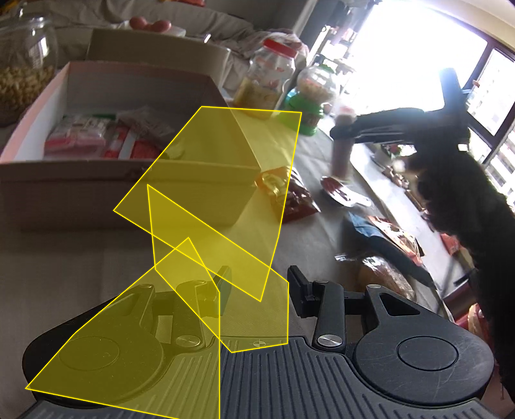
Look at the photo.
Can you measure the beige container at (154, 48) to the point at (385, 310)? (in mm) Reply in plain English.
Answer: My estimate is 388mm.
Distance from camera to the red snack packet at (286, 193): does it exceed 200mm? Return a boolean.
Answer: True
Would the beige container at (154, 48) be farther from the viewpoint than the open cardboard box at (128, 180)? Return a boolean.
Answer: True
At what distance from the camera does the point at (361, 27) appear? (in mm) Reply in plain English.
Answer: It's roughly 2159mm from the lens.
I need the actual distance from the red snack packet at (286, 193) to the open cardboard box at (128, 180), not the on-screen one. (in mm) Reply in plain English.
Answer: Estimated: 176mm.
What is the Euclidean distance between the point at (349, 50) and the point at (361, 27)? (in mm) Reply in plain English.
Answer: Somewhere around 464mm.
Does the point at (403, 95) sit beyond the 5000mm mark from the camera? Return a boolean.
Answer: False
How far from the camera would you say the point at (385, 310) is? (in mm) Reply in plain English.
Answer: Maybe 70mm.
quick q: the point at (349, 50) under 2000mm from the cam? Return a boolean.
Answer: False
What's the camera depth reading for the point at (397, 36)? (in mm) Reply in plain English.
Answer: Its depth is about 2028mm.
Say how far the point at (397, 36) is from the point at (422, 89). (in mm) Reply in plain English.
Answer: My estimate is 776mm.
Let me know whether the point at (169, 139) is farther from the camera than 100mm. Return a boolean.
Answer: True
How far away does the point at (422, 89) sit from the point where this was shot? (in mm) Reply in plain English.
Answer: 2106mm, roughly.
